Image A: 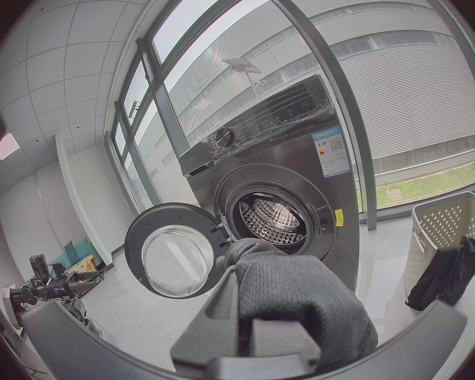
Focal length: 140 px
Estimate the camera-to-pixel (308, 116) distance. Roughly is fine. 268 millimetres
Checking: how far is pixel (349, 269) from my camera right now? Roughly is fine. 351 millimetres
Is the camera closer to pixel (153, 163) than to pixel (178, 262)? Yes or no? no
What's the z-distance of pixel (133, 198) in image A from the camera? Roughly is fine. 3076 millimetres
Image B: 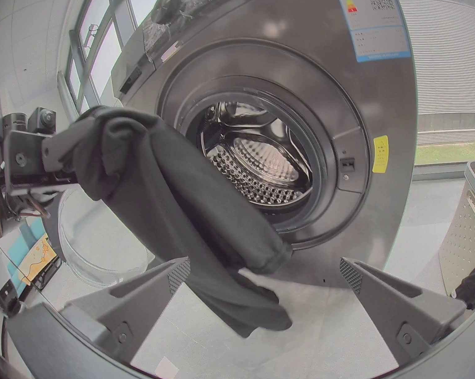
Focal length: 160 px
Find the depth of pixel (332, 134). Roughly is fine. 189 millimetres
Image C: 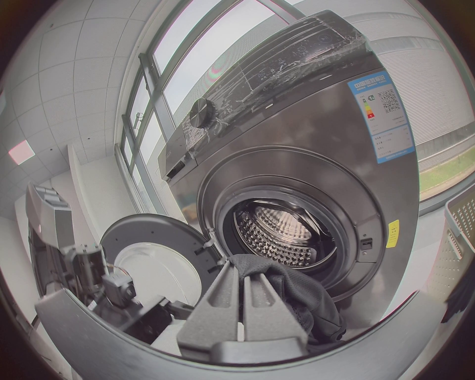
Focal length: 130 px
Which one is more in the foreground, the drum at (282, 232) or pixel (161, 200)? the drum at (282, 232)
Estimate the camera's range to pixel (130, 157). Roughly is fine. 2697 millimetres
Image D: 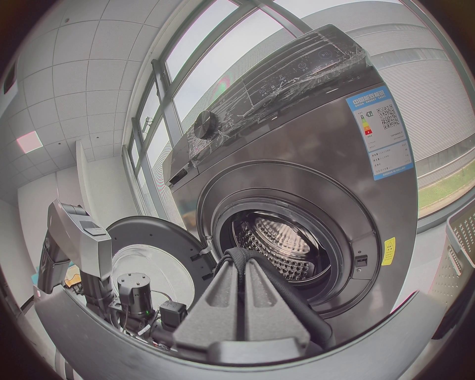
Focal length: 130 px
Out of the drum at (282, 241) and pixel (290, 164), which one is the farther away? the drum at (282, 241)
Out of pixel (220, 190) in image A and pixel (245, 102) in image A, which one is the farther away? pixel (245, 102) in image A
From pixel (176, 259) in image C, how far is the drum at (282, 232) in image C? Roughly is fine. 443 millimetres
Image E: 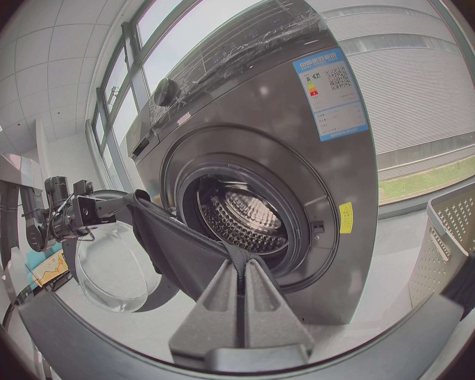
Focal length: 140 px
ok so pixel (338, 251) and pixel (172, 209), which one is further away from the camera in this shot pixel (172, 209)
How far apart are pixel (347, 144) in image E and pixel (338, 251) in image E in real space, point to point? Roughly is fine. 186 millimetres
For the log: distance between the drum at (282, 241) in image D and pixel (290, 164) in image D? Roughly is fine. 469 millimetres
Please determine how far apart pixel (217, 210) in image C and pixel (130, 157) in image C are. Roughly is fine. 3750 millimetres
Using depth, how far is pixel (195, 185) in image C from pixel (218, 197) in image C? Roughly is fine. 78 millimetres
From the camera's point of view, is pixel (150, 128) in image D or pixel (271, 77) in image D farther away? pixel (150, 128) in image D
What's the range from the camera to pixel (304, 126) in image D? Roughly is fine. 152 millimetres
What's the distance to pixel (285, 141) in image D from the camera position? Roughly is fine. 174 millimetres
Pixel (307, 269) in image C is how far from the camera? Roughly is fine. 316 millimetres
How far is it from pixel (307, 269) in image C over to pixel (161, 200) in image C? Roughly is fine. 2569 millimetres
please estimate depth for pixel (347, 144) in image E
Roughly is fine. 143 millimetres
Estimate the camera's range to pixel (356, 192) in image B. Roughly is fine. 215 millimetres
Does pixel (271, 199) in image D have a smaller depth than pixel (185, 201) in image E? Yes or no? yes
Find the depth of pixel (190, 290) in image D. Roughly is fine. 334 millimetres
